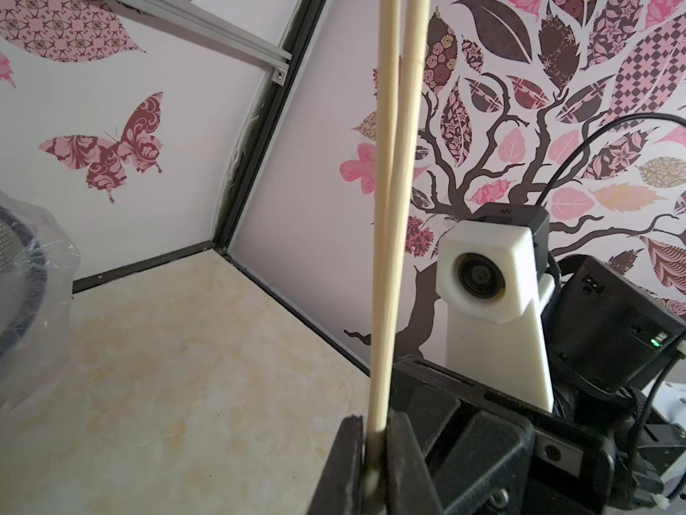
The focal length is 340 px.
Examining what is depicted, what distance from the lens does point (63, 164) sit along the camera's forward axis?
0.50 metres

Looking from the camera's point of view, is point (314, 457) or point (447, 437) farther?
point (314, 457)

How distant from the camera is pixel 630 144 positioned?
1.737 ft

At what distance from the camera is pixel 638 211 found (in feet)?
1.79

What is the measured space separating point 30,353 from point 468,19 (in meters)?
0.73

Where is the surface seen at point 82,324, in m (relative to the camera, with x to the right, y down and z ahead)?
(-0.376, 0.091, 0.528)

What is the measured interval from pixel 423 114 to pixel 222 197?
494 millimetres

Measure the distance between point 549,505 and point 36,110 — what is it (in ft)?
2.01

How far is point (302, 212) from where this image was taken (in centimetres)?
81.0

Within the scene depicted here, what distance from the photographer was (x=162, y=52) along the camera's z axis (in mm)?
523

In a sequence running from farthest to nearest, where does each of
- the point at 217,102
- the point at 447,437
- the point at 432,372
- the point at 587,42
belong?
1. the point at 217,102
2. the point at 587,42
3. the point at 432,372
4. the point at 447,437

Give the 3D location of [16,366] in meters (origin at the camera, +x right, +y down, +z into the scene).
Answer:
(-0.172, 0.054, 0.196)

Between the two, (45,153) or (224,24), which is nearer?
(45,153)

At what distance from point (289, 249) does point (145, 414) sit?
450mm

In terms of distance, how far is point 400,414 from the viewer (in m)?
0.09

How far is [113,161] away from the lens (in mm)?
561

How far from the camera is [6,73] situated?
0.40 meters

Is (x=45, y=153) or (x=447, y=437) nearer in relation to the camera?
(x=447, y=437)

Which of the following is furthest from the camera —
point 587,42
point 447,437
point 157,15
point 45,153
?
point 587,42

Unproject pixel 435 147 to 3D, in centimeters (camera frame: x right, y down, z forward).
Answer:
(18.9, -20.9, 66.2)

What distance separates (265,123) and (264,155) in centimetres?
6.9

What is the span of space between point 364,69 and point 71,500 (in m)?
0.74

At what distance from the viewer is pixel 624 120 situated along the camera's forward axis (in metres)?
0.51
